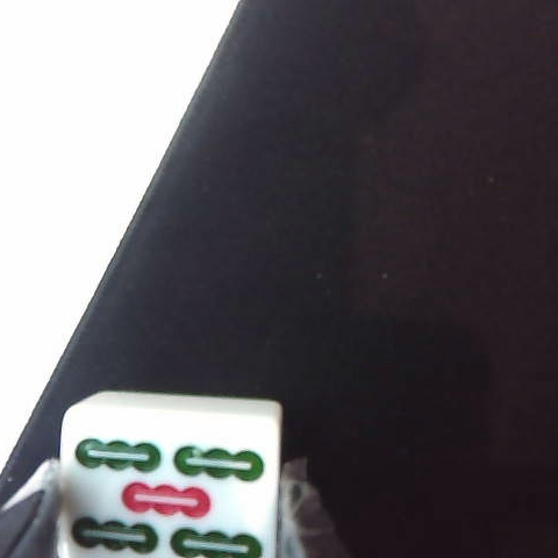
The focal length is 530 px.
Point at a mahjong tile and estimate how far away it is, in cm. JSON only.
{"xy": [170, 476], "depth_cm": 9.4}
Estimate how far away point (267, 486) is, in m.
0.09
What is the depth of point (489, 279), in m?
0.12
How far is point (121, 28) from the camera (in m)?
0.13
